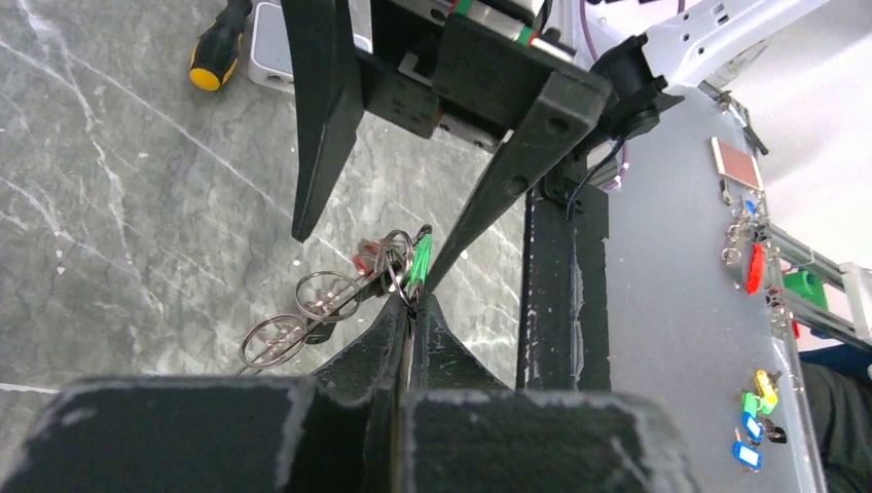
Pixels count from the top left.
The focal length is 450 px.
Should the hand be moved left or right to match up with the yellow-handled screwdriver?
Left
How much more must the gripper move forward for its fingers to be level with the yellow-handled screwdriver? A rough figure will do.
25 cm
